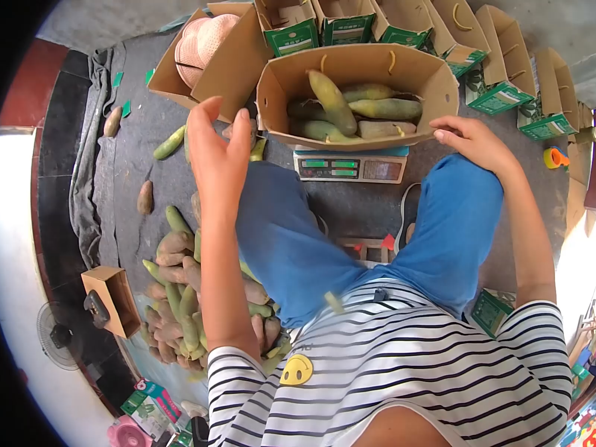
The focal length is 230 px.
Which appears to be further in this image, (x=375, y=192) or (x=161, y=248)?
(x=161, y=248)

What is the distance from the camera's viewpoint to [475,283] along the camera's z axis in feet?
1.031

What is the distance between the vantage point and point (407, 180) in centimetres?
66.8

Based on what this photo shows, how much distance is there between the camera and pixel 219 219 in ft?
0.761

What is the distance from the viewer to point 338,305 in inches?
14.11

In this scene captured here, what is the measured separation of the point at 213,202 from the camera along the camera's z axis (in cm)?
22.6

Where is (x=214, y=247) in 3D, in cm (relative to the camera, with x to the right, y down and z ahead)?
(-9.3, 2.6, 24.3)

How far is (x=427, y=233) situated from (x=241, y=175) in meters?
0.313

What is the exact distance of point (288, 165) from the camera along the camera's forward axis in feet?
2.410

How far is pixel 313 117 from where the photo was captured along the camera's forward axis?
0.566 m

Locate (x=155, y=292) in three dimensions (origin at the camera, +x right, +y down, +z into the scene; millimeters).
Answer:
(-646, 304, 848)

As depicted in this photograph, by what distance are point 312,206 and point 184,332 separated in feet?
2.115

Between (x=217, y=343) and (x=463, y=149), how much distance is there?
44.2cm

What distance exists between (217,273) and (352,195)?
54.7 cm

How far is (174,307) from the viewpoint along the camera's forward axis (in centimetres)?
80.9

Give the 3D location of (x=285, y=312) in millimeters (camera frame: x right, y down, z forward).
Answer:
(-26, 159, 392)

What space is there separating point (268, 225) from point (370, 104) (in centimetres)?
37.6

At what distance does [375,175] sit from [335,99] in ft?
0.999

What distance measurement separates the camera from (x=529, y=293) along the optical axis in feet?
0.614
